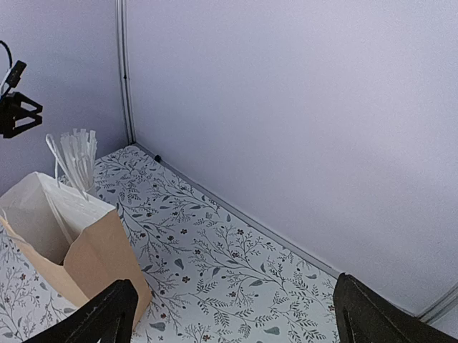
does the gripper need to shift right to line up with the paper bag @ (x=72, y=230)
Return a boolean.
false
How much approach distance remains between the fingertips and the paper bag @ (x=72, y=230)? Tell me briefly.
Close to 25.2 centimeters.
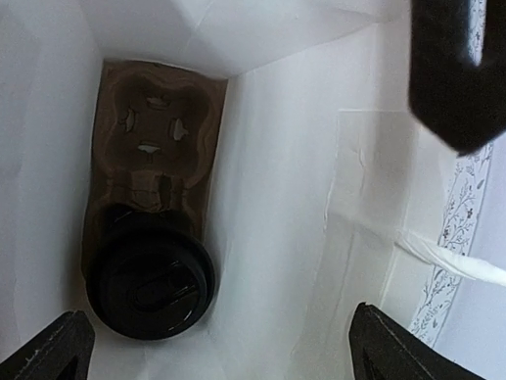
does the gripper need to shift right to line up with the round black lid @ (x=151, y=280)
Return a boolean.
false
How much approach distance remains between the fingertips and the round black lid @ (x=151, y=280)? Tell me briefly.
Close to 8.4 centimeters.
